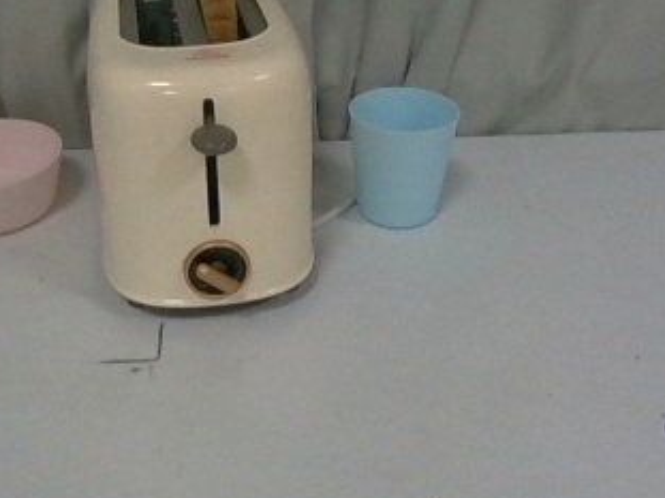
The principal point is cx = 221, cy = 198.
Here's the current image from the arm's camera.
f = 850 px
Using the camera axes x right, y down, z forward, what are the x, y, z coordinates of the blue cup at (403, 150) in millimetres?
[122, -32, 576]
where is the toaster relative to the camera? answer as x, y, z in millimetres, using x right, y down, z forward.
[-9, -37, 452]
